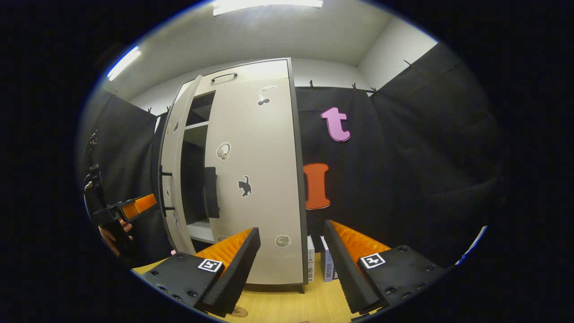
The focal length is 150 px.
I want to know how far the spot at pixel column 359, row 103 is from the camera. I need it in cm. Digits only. 88.1
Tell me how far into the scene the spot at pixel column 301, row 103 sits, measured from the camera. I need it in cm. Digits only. 89.0
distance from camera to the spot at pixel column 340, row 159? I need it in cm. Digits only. 83.2
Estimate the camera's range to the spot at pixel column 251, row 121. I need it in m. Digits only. 0.384
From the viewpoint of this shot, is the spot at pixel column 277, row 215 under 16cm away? no
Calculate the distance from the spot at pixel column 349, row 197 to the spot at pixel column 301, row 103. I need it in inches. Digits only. 29.9
